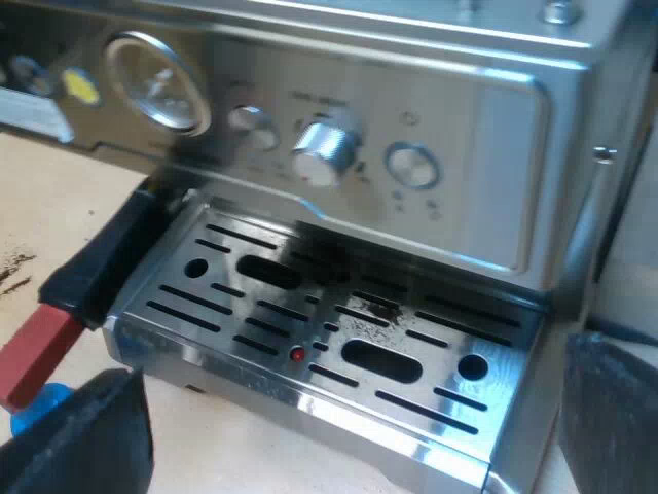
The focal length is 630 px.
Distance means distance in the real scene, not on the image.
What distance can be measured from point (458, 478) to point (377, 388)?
7.2 centimetres

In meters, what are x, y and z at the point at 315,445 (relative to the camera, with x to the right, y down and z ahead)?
(-0.016, 0.130, 0.440)

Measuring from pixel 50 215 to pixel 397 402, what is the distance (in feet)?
1.422

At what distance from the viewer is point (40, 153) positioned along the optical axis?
70.9 centimetres

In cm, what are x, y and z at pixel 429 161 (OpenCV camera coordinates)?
(2.9, -3.1, 20.3)

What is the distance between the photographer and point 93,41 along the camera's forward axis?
0.238 metres

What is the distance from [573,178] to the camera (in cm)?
19.1

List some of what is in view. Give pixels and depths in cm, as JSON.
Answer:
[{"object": "slotted steel drip tray", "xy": [308, 329], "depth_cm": 43.5}]

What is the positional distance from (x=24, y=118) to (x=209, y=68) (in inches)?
5.78

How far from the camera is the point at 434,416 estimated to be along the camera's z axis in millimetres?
380

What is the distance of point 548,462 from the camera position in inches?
16.00

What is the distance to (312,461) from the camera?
0.433m

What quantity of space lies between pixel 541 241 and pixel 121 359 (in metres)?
0.373

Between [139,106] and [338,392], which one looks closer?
[139,106]

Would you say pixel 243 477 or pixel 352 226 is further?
pixel 243 477

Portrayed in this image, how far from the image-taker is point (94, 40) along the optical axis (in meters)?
0.238

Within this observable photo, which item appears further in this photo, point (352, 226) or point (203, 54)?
point (352, 226)

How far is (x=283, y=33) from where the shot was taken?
19.4cm
